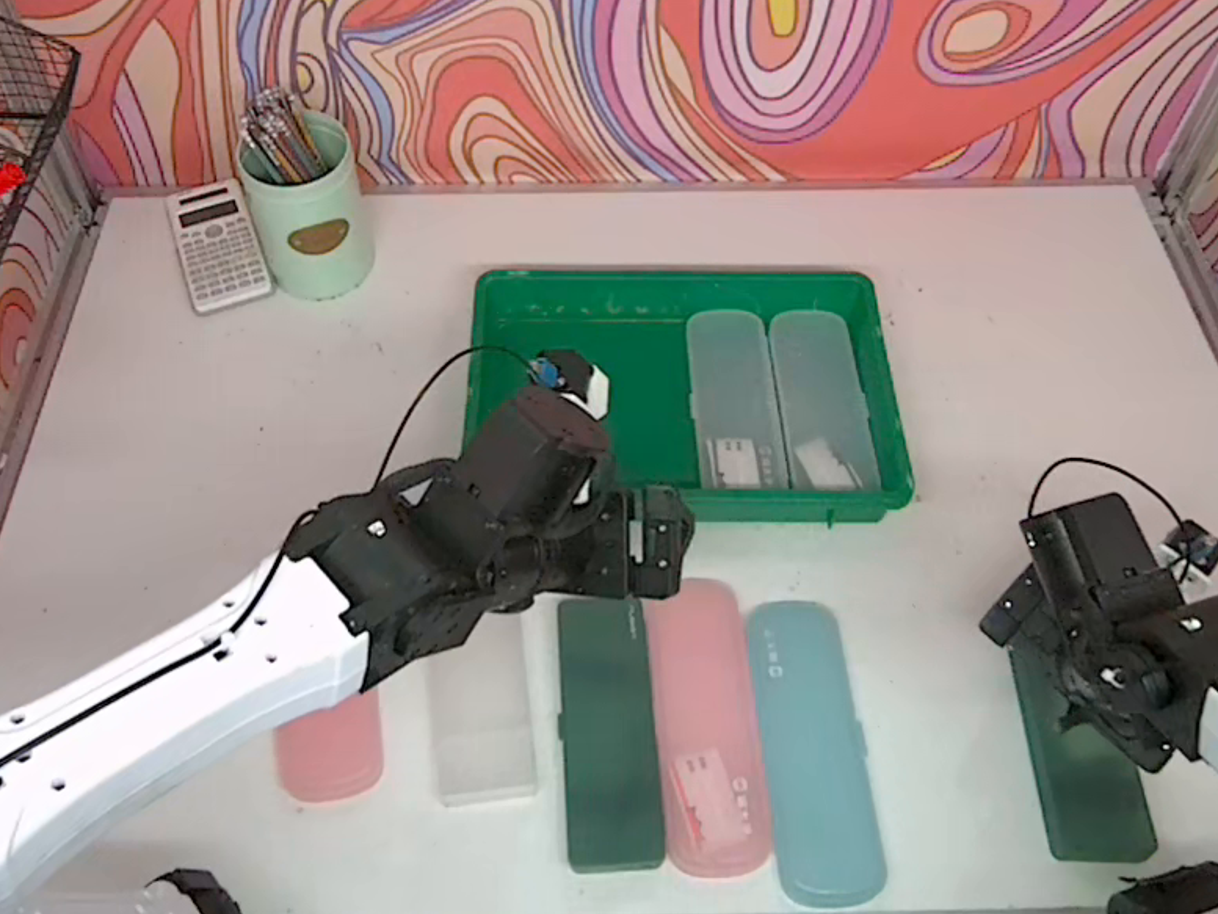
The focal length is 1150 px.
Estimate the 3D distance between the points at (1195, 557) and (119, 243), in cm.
101.0
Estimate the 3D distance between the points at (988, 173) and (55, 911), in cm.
109.7
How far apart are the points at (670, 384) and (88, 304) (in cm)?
58.4
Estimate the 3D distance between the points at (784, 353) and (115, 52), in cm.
71.5
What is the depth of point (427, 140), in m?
1.220
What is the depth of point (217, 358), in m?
1.114
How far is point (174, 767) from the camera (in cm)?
46.6
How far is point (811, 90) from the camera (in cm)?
118.4
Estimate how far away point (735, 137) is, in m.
1.224
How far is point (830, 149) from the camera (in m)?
1.232
